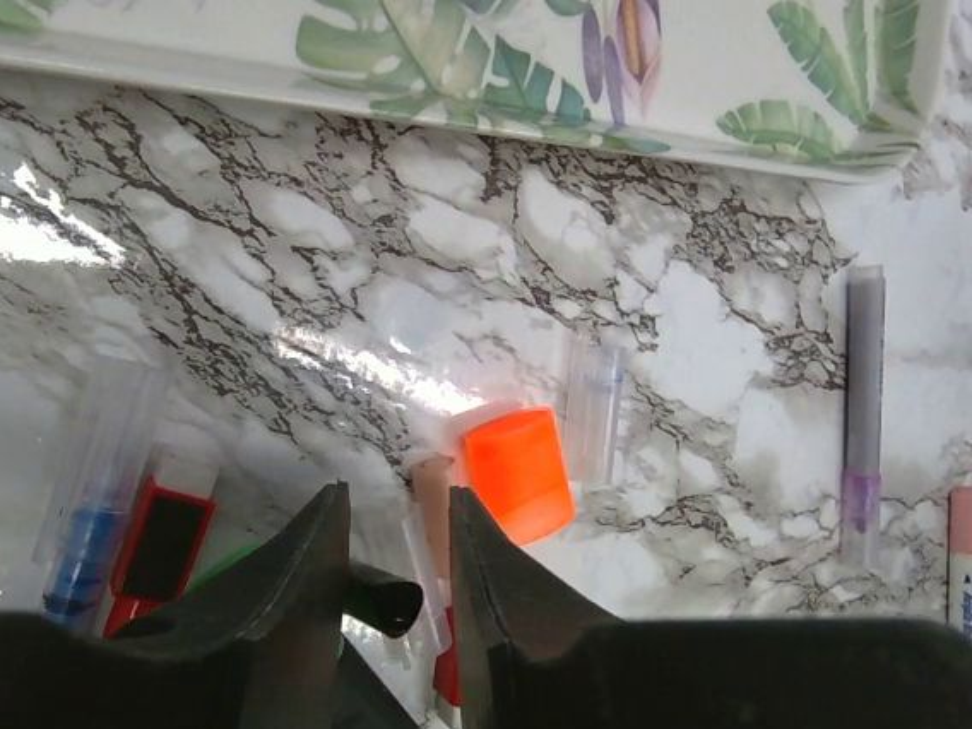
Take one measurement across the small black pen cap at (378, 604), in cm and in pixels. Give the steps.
Real size ≈ 1.2 cm
Edge pixels: (371, 626), (390, 574)
Apparent size = √((390 − 371)² + (626 − 574)²) = 55 px
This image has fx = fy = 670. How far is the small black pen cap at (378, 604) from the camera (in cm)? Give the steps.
Depth = focal length × real size ÷ apparent size = 670 × 1.2 ÷ 55 = 14.6 cm
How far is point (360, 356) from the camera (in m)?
0.16
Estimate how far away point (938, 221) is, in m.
0.28
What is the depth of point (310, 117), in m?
0.15
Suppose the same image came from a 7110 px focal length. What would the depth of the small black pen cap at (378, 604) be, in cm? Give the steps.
Depth = focal length × real size ÷ apparent size = 7110 × 1.2 ÷ 55 = 155.1 cm
